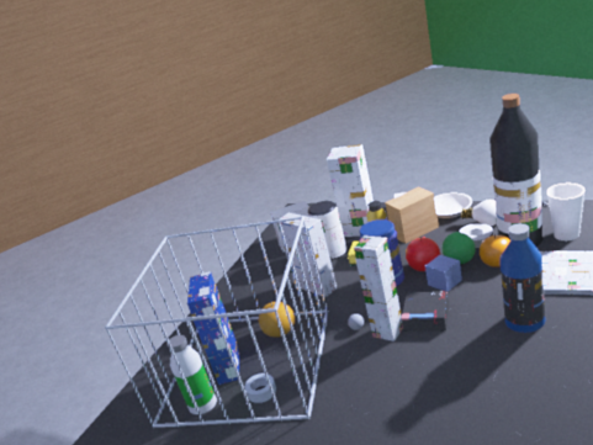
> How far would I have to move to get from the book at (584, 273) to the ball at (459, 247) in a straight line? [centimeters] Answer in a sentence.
As the crow flies, the book at (584, 273) to the ball at (459, 247) is 23 centimetres.
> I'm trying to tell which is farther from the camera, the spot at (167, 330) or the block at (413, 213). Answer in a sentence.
Comparing the block at (413, 213) and the spot at (167, 330), the more distant object is the spot at (167, 330).
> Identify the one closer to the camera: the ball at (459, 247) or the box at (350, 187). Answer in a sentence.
Checking the ball at (459, 247) against the box at (350, 187), the one with less depth is the ball.
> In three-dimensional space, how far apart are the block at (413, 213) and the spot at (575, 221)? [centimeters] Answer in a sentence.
The distance separating the block at (413, 213) and the spot at (575, 221) is roughly 33 centimetres.
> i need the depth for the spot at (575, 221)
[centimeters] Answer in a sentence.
Seen from the camera, the spot at (575, 221) lies at a depth of 121 centimetres.
